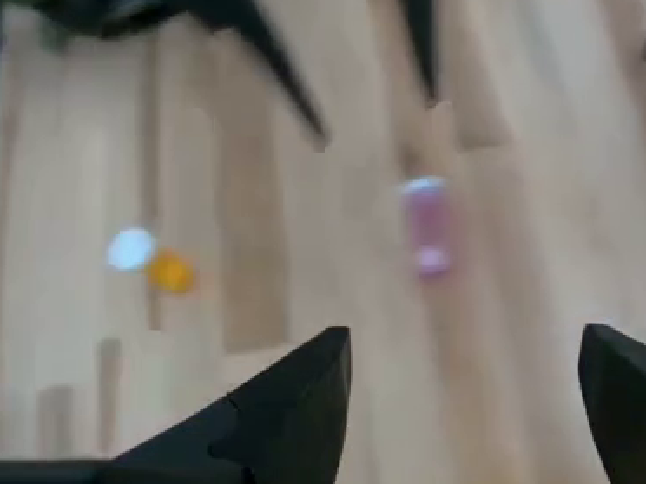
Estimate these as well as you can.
How far off is the spot at (x=344, y=96) from the pink bottle at (x=426, y=226)? About 12.6 centimeters, straight-line.
Could you estimate how far the pink bottle at (x=426, y=226) is from the camera? About 38.1 centimeters from the camera.
Give the 3D distance separating the spot at (x=473, y=441) and the spot at (x=419, y=441). About 3.2 centimeters, straight-line.
